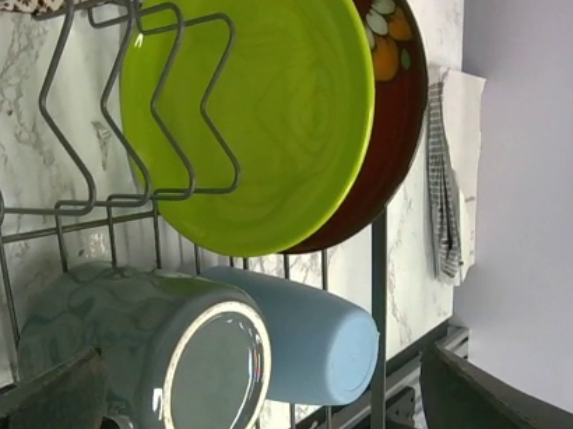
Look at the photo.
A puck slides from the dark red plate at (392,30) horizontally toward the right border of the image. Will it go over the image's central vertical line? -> no
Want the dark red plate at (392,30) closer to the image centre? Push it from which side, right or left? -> right
